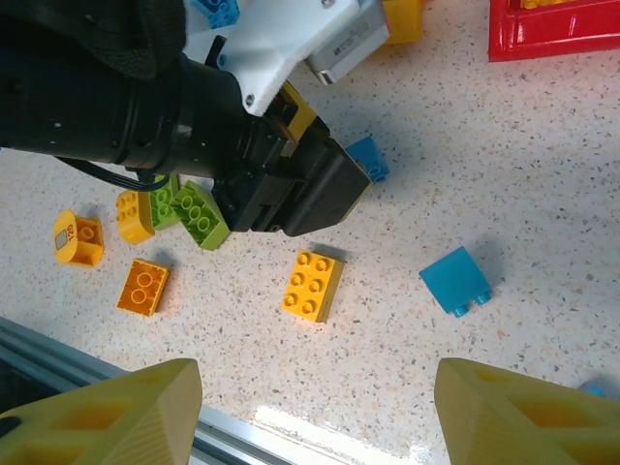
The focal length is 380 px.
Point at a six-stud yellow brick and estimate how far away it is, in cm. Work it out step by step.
Location: (313, 283)
Edge pixels: (302, 316), (322, 256)
Apparent size = √((322 − 302)² + (316 − 256)²) = 63 px
True size ≈ 4.6 cm
Depth = focal length × true size / apparent size = 380 × 4.6 / 63 = 27.7 cm
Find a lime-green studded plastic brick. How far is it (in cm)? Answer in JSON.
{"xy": [195, 205], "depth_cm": 35.0}
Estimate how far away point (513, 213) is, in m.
0.25
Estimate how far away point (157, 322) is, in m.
0.36
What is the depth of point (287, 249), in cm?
31.9
